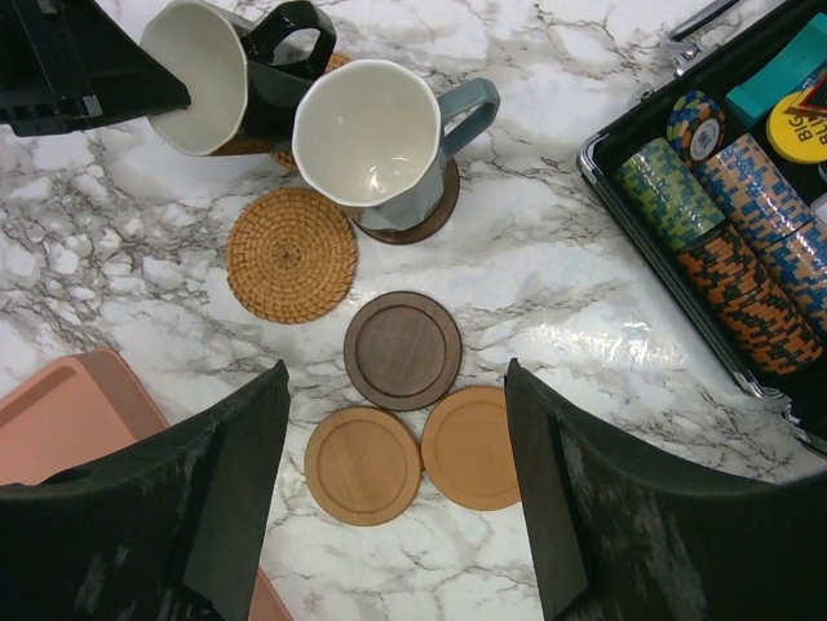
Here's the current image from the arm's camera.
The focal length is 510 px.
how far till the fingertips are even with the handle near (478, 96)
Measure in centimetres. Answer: ~19.2 cm
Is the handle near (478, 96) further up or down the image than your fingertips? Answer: up
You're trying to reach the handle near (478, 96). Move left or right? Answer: right
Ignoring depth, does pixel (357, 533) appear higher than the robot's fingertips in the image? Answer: no
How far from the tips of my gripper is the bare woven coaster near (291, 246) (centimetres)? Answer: ~27.4 cm
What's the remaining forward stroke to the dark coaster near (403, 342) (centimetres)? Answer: ~14.8 cm
